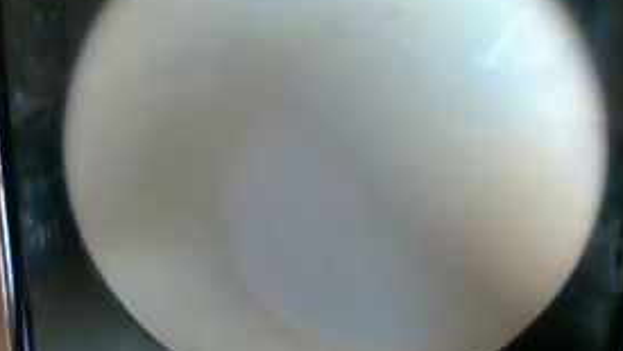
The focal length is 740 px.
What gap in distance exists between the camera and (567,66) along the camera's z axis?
76mm

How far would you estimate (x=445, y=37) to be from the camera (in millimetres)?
73

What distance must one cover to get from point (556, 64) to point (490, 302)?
2.7cm

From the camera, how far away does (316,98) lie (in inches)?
2.94

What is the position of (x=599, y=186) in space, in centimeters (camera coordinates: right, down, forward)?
(3.1, 0.1, 8.0)

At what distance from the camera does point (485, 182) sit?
78mm

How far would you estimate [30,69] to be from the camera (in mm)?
75

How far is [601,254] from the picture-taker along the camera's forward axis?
0.083 m

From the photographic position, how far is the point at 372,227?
0.260 feet

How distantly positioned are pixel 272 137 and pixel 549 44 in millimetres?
30

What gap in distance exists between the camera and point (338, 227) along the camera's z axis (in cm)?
7.9

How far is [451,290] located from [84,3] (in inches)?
1.94

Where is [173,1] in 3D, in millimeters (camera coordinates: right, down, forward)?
(-13, -17, 72)

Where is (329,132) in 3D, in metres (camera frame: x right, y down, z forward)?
(0.002, -0.004, 0.076)

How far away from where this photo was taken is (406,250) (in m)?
0.080
